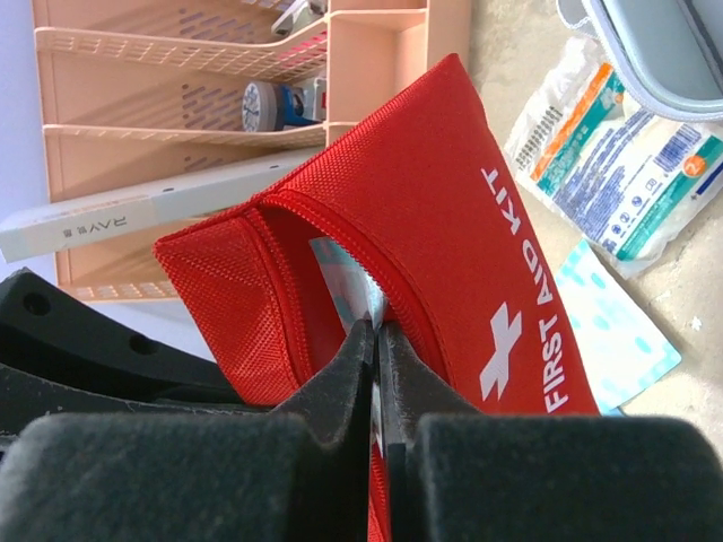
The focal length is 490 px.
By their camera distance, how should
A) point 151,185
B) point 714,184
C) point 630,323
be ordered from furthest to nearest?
point 151,185
point 630,323
point 714,184

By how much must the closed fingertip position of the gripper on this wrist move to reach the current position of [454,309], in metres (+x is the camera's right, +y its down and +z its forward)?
(0.022, -0.007, -0.011)

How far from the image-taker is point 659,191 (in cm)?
24.7

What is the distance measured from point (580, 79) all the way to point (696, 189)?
0.315 ft

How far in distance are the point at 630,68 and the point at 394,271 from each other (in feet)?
0.475

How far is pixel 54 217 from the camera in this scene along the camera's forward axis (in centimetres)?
32.9

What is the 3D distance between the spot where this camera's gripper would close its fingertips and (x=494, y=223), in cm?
5.6

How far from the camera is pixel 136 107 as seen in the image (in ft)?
1.776

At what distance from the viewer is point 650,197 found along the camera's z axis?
0.251m

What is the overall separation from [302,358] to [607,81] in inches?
9.84

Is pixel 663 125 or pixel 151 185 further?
pixel 151 185

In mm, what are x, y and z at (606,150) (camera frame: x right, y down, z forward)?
(140, -69, 275)

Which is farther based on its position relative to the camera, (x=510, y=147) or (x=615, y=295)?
(x=510, y=147)

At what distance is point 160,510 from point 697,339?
0.291 meters

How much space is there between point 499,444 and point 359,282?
10.4 centimetres

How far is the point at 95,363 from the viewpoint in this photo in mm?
149

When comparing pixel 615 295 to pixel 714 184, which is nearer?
pixel 714 184

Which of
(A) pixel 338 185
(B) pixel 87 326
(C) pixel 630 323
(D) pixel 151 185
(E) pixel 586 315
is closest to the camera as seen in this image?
(A) pixel 338 185

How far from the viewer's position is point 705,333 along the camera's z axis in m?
0.246

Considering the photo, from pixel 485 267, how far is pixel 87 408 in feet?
0.406

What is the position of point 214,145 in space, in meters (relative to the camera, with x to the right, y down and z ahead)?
(-0.169, -0.145, 0.573)

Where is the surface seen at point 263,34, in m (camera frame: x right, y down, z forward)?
(-0.116, -0.283, 0.593)

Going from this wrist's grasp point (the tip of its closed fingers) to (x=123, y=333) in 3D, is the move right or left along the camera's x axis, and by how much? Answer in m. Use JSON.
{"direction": "left", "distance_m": 0.082}

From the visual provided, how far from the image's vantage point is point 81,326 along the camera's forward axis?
0.154 metres

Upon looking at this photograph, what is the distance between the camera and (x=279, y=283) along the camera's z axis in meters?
0.128

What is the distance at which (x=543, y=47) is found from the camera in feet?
1.040

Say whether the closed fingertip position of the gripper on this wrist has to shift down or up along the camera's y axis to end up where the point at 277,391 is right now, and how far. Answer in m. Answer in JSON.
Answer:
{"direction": "down", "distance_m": 0.018}
